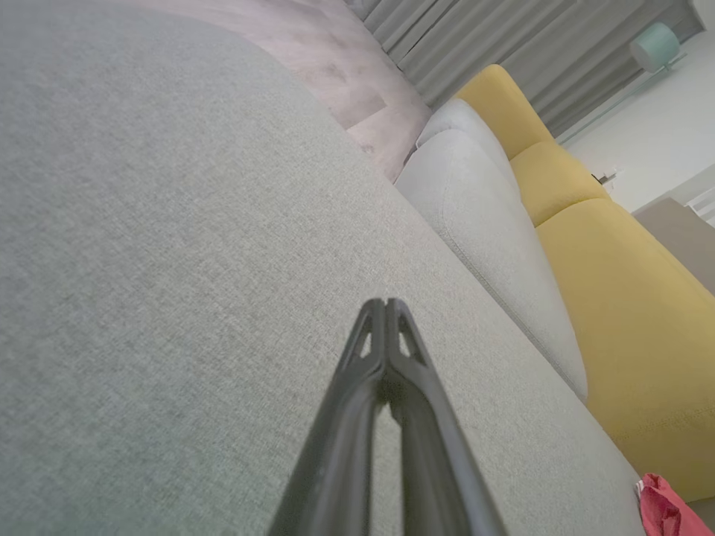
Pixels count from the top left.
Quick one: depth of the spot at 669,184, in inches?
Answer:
The camera is 63.0 in from the spot at 669,184.
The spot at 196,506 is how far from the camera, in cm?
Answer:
That's 12.5 cm.
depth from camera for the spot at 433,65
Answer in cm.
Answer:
323.5 cm from the camera.
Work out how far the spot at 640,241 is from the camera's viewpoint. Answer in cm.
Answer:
It's about 109.6 cm away.
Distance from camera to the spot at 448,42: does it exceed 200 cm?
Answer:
Yes.
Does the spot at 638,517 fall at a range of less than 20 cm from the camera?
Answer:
No.
